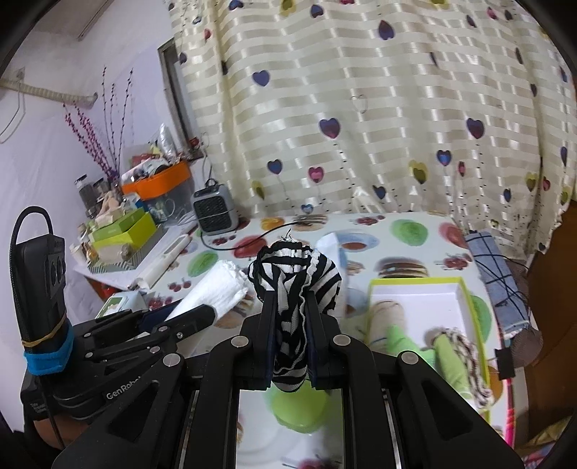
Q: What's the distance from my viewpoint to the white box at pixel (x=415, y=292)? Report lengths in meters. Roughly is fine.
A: It's roughly 0.29 metres from the lens.
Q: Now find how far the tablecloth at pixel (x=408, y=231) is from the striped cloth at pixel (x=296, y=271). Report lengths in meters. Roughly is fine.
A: Somewhere around 0.40 metres.
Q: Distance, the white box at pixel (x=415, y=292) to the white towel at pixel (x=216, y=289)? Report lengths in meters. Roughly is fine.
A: Straight line: 0.29 metres.
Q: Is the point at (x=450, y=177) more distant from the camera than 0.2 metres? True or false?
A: true
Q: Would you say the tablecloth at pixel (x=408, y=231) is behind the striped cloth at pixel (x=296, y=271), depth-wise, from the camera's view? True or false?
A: true
